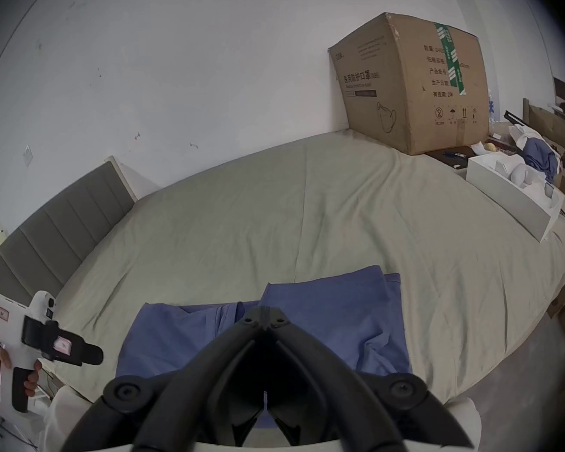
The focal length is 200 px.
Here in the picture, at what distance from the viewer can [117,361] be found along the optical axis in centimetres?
21.8

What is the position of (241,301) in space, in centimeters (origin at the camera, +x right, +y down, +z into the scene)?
(-6.2, 11.9, 29.7)

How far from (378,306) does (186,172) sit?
1235 mm

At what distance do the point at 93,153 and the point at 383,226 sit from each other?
1.700 metres

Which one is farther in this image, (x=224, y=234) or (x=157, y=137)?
(x=157, y=137)

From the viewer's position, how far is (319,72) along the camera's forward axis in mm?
886

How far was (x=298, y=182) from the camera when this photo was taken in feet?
1.950

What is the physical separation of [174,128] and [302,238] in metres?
1.065

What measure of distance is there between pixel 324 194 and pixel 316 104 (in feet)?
2.593

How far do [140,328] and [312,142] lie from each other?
99.9 cm

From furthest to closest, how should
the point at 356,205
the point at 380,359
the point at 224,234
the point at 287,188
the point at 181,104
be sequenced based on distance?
the point at 181,104, the point at 287,188, the point at 224,234, the point at 356,205, the point at 380,359

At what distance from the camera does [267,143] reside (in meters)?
1.092

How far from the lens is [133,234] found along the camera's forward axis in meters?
0.645

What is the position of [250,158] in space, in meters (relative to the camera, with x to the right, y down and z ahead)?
(-0.167, -0.360, 1.008)

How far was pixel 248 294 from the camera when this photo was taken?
305mm

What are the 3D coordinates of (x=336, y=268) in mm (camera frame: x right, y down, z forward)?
(84, 66, 303)

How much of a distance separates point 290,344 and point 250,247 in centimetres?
33.6

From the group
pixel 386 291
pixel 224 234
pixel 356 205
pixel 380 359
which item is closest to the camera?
pixel 380 359

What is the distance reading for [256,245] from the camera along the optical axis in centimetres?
40.0

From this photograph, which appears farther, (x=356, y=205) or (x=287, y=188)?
(x=287, y=188)

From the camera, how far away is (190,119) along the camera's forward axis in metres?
0.952

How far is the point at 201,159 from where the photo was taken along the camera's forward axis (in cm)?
109.5

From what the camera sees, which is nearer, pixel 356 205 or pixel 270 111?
pixel 356 205
